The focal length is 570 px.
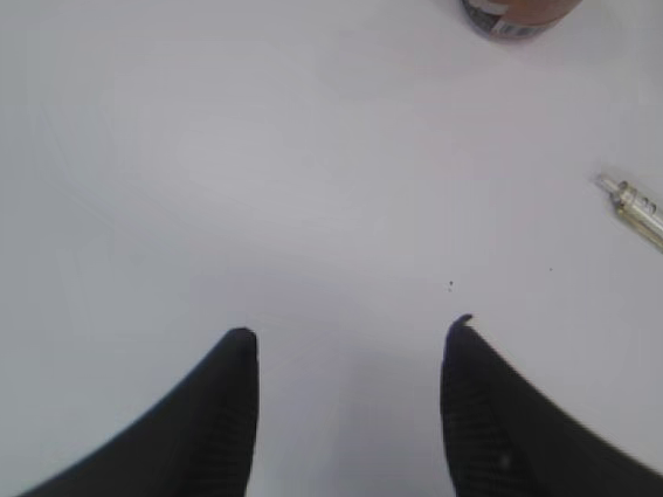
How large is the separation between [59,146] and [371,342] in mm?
178

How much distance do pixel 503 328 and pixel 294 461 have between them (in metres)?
0.120

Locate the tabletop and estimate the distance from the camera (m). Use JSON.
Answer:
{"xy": [259, 166], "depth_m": 0.282}

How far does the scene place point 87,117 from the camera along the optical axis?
0.916 ft

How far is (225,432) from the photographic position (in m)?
0.094

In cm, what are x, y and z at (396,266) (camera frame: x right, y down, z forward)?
(3.2, 0.9, 28.4)

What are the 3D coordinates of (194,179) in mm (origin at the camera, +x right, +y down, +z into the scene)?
(-67, -34, 281)

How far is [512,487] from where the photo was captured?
80 mm

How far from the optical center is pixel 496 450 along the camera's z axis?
0.087m

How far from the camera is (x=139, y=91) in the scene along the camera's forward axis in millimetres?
280

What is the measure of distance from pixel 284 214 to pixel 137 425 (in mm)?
203

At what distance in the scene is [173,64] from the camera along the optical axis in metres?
0.281

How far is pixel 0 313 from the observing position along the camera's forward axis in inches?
10.95

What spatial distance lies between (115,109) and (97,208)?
0.049 metres

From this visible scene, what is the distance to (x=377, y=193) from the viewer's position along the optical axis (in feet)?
0.931
